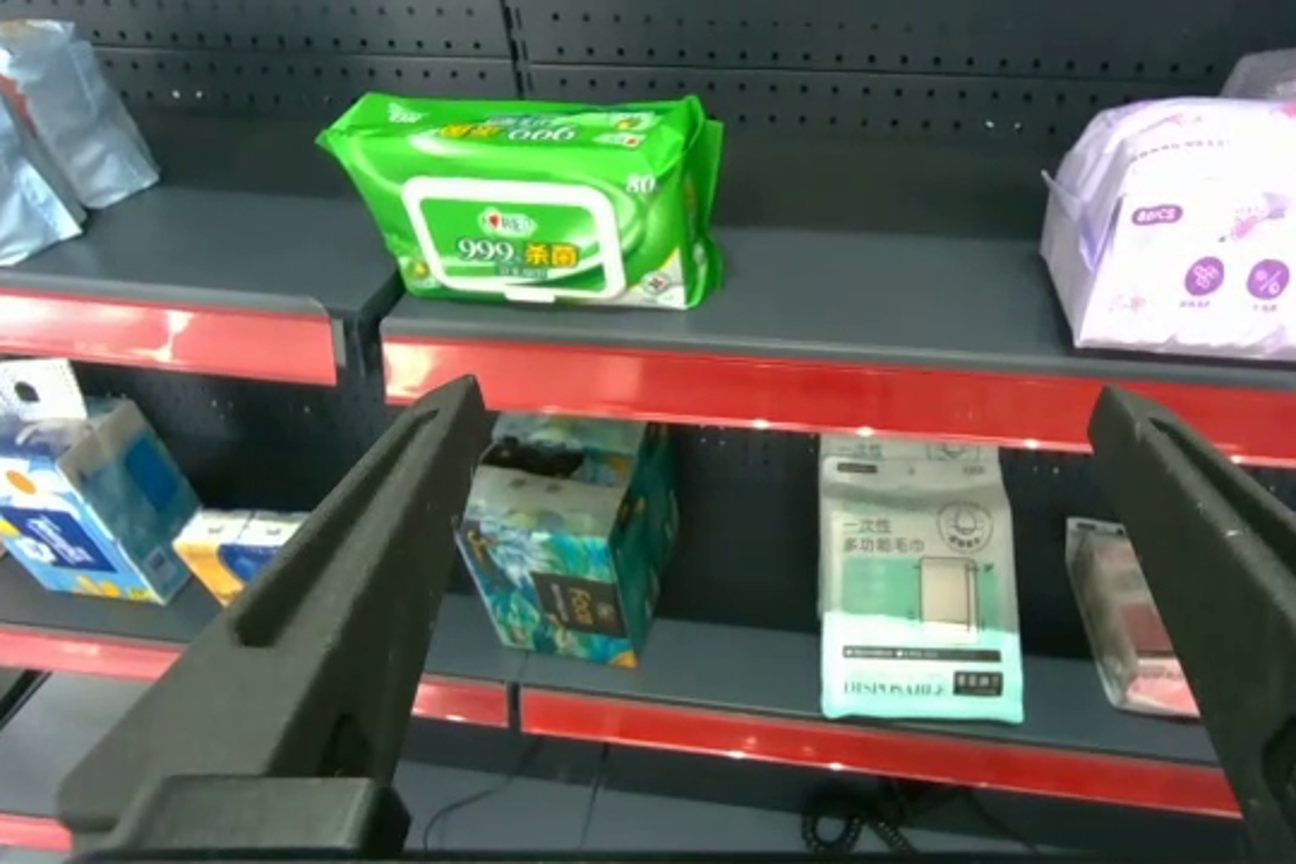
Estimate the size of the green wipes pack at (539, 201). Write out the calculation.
Real size ≈ 18.3 cm
Edge pixels: (365, 200), (711, 203)
Size in the image = √((711 - 365)² + (203 - 200)²) = 346 px
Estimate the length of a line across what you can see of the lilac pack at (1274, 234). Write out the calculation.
Real size ≈ 12.3 cm
Edge pixels: (1268, 359), (1282, 103)
Size in the image = √((1282 - 1268)² + (359 - 103)²) = 256 px
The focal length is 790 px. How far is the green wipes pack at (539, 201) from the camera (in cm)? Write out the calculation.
Depth = focal length · real size / size in the image = 790 · 18.3 / 346 = 41.8 cm
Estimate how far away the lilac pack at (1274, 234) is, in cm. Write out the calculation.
Depth = focal length · real size / size in the image = 790 · 12.3 / 256 = 38.0 cm
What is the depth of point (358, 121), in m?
0.418
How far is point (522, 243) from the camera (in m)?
0.417
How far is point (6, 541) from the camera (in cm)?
74.4
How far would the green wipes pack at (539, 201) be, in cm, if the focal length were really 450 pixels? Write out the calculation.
Depth = focal length · real size / size in the image = 450 · 18.3 / 346 = 23.8 cm
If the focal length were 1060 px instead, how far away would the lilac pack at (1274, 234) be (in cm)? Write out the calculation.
Depth = focal length · real size / size in the image = 1060 · 12.3 / 256 = 50.9 cm
